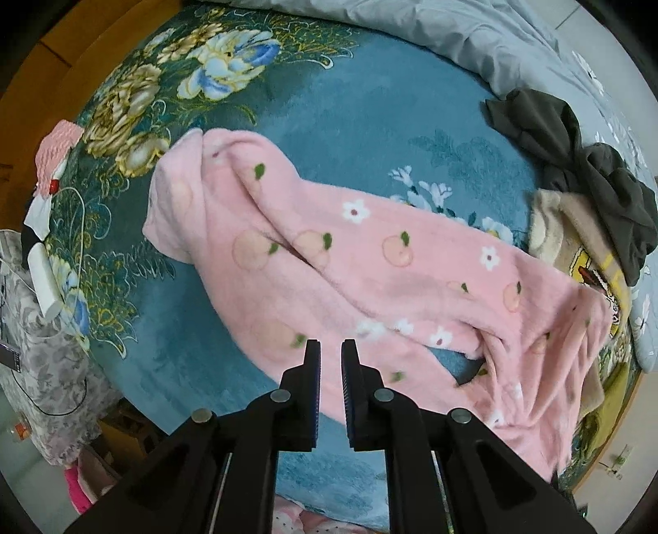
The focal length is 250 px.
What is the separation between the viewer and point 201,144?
0.24m

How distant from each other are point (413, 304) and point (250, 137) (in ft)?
0.85

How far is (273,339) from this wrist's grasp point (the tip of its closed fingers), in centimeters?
13.7

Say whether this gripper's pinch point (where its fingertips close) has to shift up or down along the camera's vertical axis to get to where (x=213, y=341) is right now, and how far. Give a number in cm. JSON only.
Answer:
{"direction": "down", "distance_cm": 4.3}

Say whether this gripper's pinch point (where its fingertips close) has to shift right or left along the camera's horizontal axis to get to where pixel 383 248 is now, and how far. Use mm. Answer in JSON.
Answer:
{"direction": "right", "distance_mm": 63}

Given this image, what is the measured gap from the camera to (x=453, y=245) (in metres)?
0.29

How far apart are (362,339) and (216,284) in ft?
0.54

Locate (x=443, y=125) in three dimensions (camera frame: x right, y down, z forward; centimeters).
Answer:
(17.0, -22.9, 29.3)

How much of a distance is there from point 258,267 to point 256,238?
0.03m

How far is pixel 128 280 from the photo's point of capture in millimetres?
283

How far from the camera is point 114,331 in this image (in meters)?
0.28

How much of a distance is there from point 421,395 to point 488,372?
0.10 meters

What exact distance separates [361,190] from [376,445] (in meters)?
0.28

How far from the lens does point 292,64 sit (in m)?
0.29

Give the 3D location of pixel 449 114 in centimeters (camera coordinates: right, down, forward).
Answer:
(18.6, -25.3, 29.1)

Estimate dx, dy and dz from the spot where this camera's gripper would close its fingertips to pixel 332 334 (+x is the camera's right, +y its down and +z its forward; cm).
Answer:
(0.5, 2.3, 13.1)

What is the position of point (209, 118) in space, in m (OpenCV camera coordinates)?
(-0.179, -0.244, 0.291)

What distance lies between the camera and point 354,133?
0.29 m

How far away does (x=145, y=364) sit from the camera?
0.28 meters

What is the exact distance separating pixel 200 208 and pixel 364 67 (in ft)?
1.06

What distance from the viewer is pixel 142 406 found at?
0.908ft

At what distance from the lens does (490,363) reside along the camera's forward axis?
260mm
